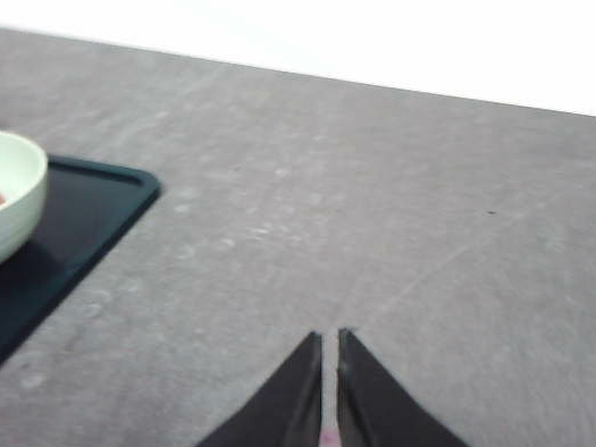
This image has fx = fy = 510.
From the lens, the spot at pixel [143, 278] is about 0.334 m away.
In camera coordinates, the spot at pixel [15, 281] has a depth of 0.320 m.
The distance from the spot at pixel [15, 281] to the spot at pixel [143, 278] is 0.072 m.
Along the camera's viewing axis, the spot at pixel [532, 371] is 0.285 m out.
